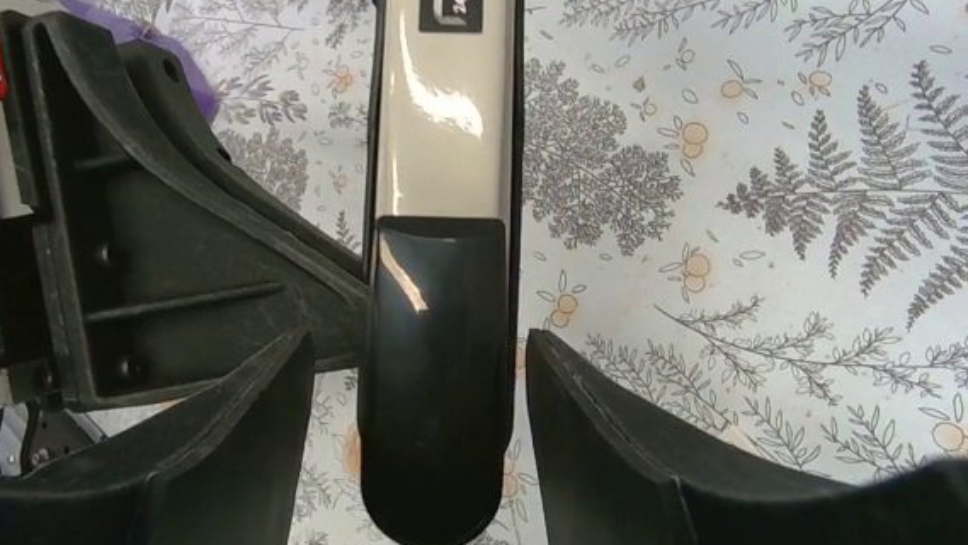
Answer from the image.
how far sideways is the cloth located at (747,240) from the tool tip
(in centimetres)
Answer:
That's 13.7 centimetres right.
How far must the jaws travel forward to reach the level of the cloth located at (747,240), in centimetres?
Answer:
It's 10.5 centimetres.
